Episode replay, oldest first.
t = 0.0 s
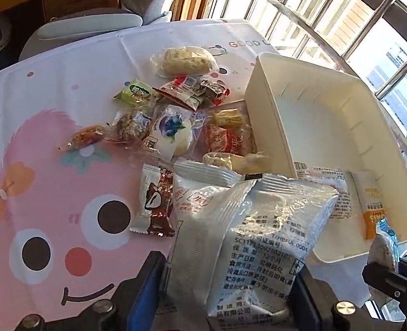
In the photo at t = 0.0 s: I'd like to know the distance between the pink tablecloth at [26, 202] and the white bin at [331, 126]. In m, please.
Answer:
0.523 m
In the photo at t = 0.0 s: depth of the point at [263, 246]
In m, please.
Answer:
0.087 m
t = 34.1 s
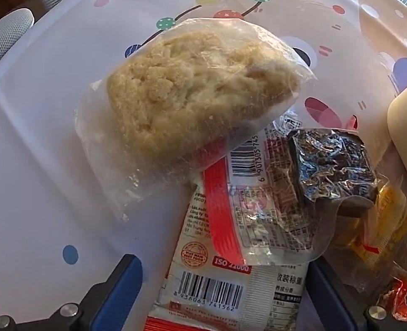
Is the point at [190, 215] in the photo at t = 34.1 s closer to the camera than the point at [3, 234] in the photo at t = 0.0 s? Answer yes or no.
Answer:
yes
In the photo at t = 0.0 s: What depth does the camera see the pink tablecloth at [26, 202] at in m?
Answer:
0.278 m
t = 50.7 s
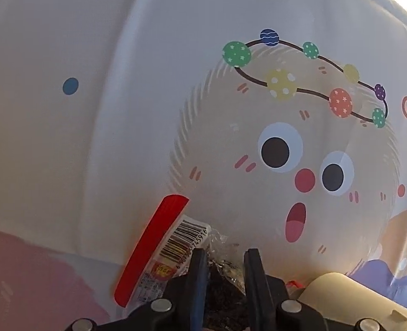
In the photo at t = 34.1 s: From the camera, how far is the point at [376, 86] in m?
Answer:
0.135 m
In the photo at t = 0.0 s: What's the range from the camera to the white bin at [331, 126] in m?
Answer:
0.451 m
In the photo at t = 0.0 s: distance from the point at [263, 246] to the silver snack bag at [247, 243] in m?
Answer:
0.006 m
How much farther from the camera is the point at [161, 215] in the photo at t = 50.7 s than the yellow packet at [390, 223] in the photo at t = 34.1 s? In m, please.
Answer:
0.035 m
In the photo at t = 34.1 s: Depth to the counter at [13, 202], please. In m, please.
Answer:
0.126 m
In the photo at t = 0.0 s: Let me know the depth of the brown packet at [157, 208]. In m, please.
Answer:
0.288 m
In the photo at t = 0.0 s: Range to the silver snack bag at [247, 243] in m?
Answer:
0.087 m
